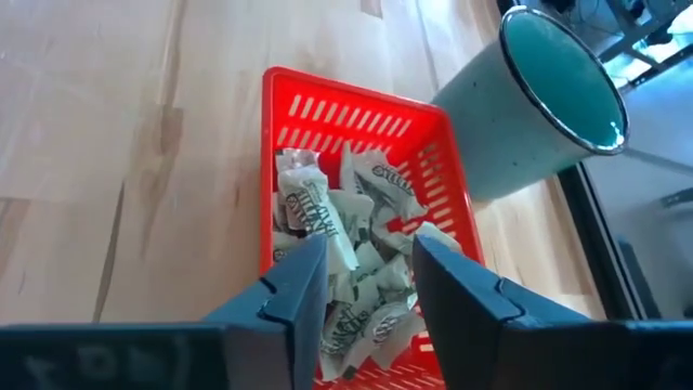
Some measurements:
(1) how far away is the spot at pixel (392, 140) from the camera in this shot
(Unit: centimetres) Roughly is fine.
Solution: 22 cm
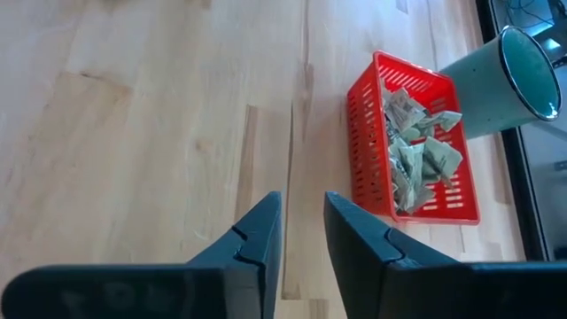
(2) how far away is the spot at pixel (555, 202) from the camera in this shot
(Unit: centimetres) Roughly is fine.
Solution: 220 cm
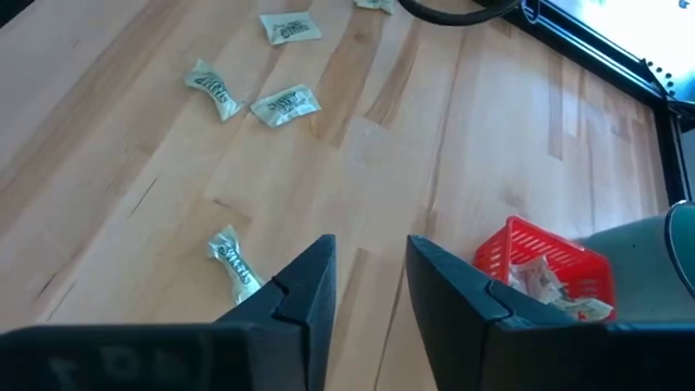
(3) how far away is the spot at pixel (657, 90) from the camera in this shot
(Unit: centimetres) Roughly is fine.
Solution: 54 cm
